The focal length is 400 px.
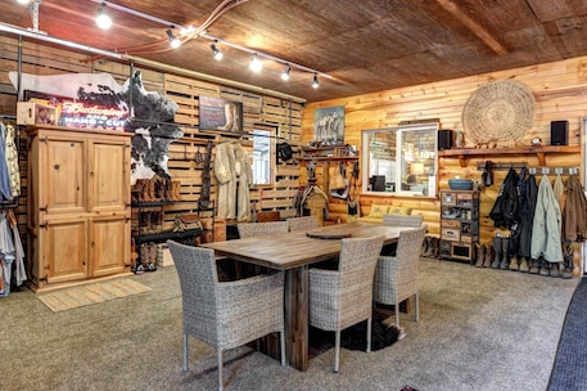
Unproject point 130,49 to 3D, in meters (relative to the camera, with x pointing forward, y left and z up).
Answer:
(5.05, 2.01, 1.79)

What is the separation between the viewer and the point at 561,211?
519 centimetres

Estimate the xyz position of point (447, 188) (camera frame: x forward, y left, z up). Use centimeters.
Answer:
(640, -248, 11)

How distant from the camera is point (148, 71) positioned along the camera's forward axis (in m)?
5.96

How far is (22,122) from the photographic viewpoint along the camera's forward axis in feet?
14.9

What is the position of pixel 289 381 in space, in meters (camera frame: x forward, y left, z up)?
(2.59, 0.02, -1.20)

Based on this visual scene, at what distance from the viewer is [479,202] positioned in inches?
238

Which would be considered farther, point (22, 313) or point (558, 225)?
point (558, 225)

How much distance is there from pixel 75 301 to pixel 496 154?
19.0 ft

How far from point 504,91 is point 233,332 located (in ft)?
17.3

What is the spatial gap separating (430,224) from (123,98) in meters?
5.08

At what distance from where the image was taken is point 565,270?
522 cm

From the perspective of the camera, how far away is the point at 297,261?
2.55 meters

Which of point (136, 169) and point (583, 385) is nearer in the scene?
point (583, 385)

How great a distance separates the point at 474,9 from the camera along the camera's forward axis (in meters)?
3.75

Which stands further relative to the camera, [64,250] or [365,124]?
[365,124]

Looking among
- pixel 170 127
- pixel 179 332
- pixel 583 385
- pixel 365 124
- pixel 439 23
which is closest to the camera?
pixel 583 385

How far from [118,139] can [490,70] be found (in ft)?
17.0

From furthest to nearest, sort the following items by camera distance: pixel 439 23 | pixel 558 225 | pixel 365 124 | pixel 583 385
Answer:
pixel 365 124
pixel 558 225
pixel 439 23
pixel 583 385

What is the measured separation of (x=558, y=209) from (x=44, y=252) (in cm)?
627

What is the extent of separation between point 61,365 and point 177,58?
13.2 ft

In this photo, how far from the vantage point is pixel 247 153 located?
7.13 m

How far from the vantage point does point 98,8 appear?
382cm
